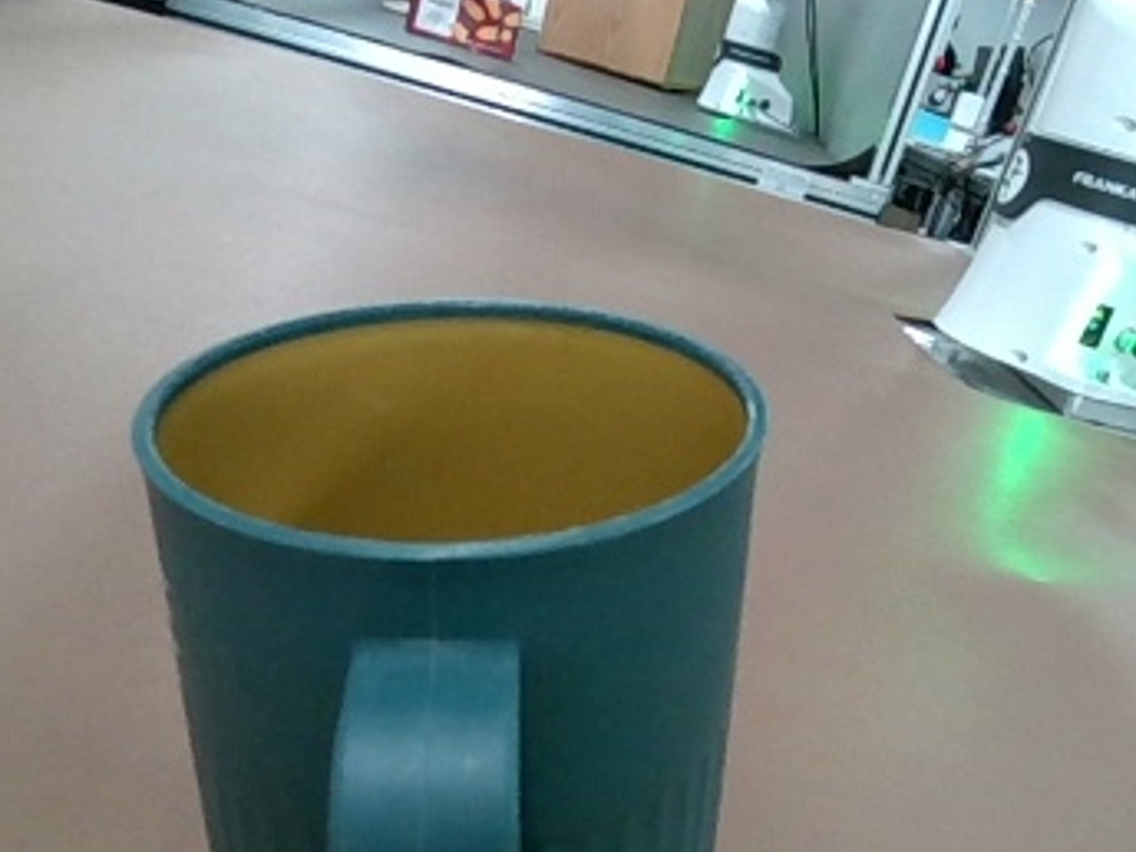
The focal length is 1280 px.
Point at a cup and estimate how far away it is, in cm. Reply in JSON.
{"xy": [460, 480], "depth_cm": 20.1}
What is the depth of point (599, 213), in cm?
102.7
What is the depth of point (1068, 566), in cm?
50.2
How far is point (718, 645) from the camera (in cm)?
15.9
